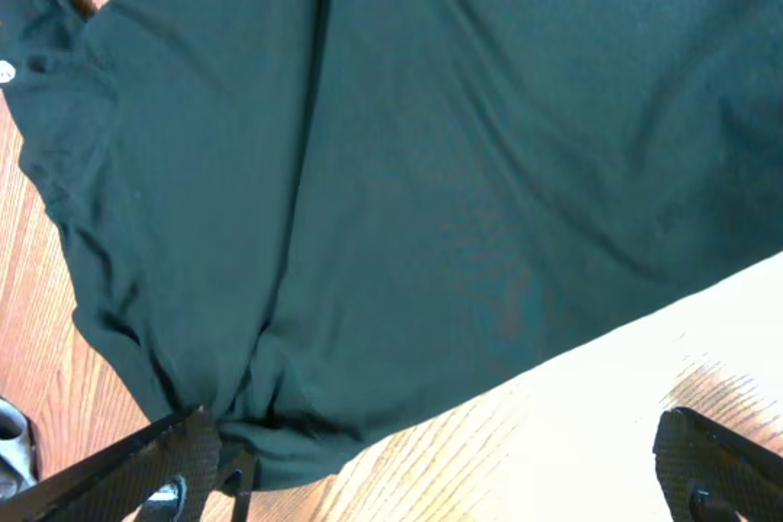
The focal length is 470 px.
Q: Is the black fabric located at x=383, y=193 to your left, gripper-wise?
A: Yes
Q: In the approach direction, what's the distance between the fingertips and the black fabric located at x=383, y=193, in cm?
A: It's 21.9 cm.
